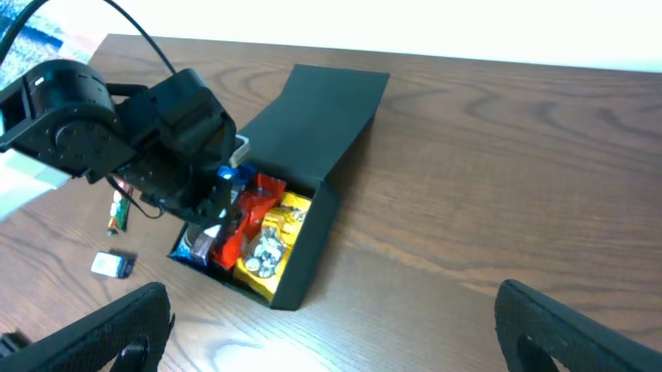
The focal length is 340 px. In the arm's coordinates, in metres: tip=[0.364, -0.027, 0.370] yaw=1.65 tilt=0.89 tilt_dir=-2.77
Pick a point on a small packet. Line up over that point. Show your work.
Small packet: at (263, 259)
Going straight down, the gripper lands at: (429, 327)
Error right in the picture ~ -0.217 m
Error up in the picture ~ 0.088 m
Picture right, in the arm's axes = (cos(yaw), sin(yaw)) = (cos(1.65), sin(1.65)) = (-0.079, 0.997)
Picture up, in the arm's axes = (-sin(yaw), cos(yaw)) = (-0.997, -0.079)
Move = error right * picture right + error up * picture up = -0.217 * (-0.079, 0.997) + 0.088 * (-0.997, -0.079) = (-0.071, -0.223) m
Goal = tip + move = (0.364, -0.027) + (-0.071, -0.223) = (0.293, -0.250) m
Distance to move = sqrt((-0.071)**2 + (-0.223)**2) = 0.234 m
Lined up already (within 0.02 m)? 0.234 >= 0.02, so no
